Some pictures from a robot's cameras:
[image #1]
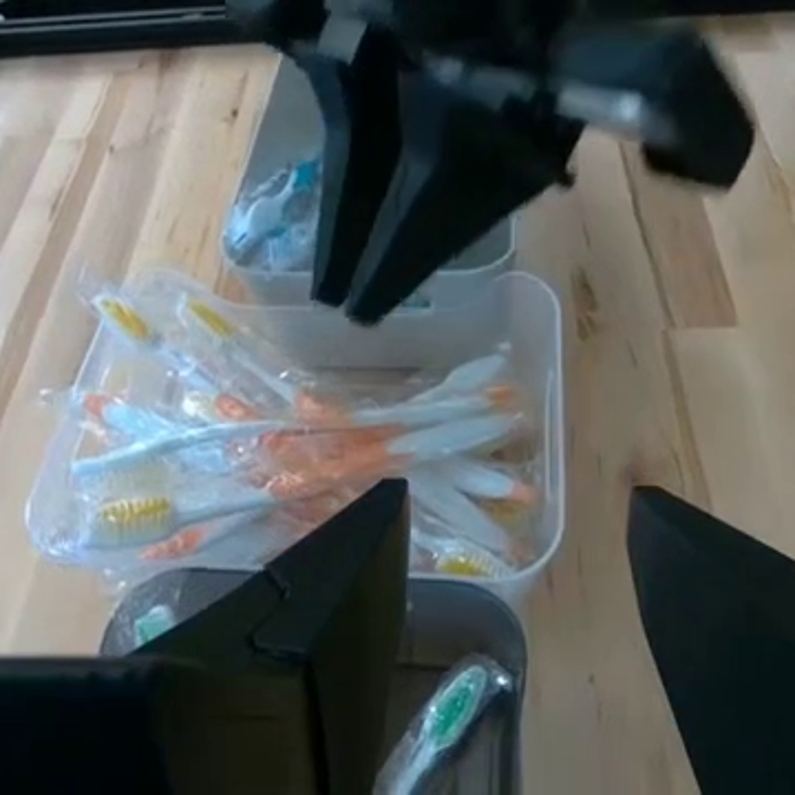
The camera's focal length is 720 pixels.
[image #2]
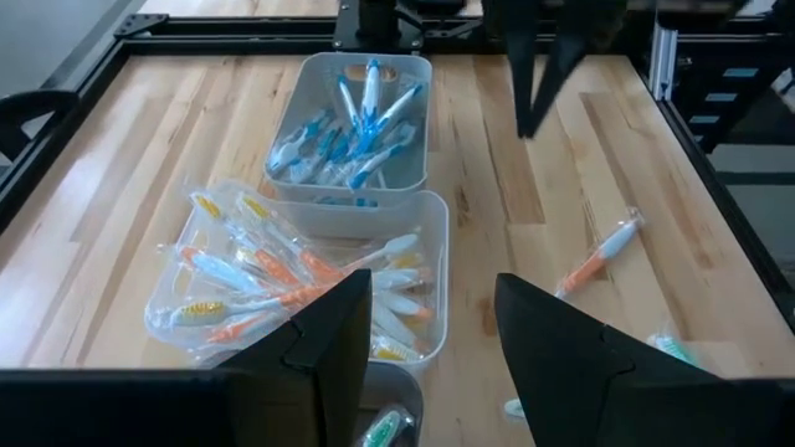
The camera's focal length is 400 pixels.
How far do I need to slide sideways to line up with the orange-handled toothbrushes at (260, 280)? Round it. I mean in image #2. Roughly 4 inches left for the orange-handled toothbrushes at (260, 280).
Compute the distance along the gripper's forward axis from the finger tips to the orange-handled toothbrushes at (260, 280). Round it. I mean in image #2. Approx. 6 inches.
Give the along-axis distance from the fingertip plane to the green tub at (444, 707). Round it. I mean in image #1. I'd say 4 inches.
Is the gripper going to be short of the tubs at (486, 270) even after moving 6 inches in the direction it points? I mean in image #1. yes
